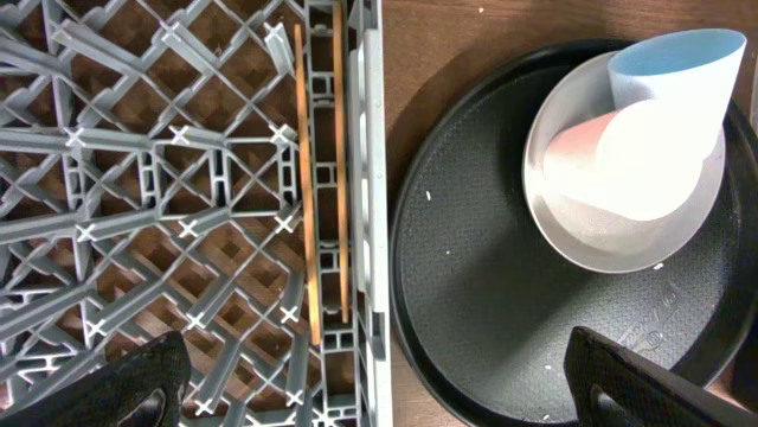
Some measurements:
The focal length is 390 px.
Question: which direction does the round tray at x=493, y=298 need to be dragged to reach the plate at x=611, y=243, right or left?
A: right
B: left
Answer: A

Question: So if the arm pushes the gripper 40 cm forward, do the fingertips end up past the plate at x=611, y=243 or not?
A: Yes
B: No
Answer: A

